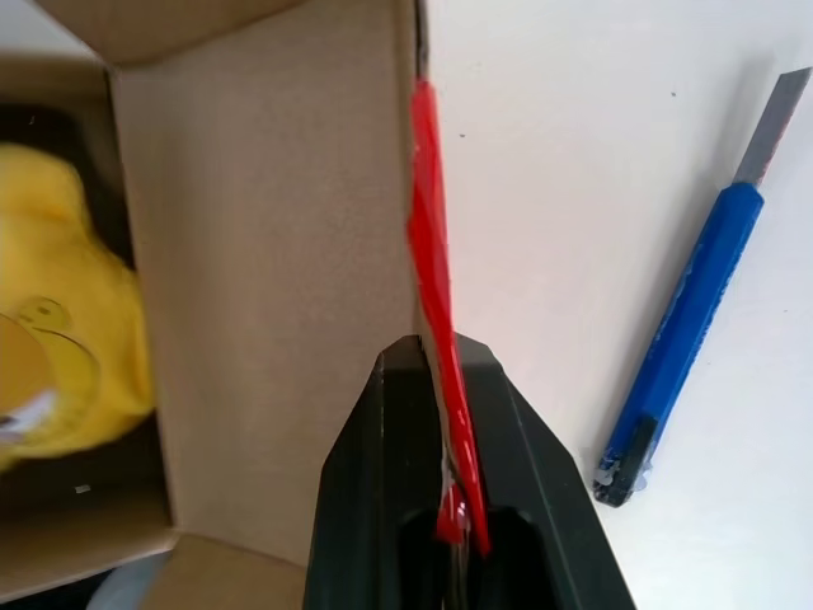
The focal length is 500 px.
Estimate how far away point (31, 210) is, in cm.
14.2
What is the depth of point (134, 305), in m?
0.148
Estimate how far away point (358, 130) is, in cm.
10.7
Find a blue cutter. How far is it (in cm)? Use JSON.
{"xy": [691, 342], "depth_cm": 18.2}
